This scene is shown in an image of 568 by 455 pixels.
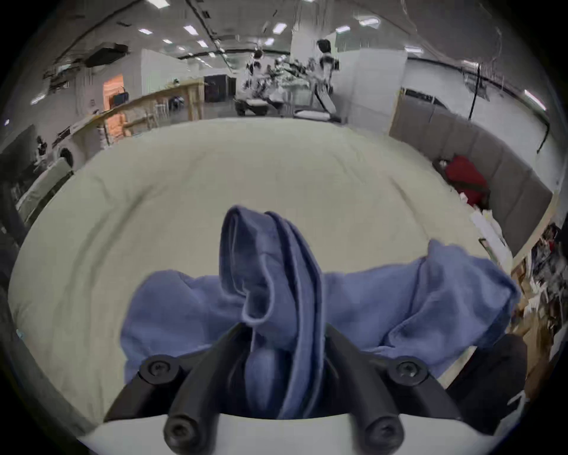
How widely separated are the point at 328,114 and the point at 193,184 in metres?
2.497

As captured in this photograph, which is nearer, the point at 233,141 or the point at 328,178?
the point at 328,178

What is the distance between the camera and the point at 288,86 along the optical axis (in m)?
2.944

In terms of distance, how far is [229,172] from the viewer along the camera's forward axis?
0.313m

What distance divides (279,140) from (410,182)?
426mm

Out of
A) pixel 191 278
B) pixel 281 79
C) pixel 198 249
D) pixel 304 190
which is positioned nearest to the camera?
pixel 191 278

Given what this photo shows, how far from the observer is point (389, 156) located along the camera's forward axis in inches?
21.46

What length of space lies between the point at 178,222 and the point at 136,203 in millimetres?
125

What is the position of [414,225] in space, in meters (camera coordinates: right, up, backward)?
(0.242, 0.005, -0.254)

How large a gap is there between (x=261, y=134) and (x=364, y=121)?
2.838m

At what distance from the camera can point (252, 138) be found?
489mm

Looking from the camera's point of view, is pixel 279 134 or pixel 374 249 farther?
pixel 279 134

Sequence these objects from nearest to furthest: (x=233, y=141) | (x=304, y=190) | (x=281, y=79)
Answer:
1. (x=304, y=190)
2. (x=233, y=141)
3. (x=281, y=79)

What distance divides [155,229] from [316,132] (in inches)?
27.29

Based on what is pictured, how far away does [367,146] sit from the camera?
59.0 centimetres

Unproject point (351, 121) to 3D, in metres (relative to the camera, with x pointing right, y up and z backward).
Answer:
(1.283, 2.021, -2.619)

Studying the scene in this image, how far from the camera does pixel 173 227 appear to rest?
0.199 metres

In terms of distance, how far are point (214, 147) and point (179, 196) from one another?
0.798 feet

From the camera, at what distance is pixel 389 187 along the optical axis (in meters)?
0.343

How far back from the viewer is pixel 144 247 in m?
0.169

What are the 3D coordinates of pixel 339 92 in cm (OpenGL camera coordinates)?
(112.6, 277.4, -260.6)

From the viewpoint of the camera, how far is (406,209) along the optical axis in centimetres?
28.6
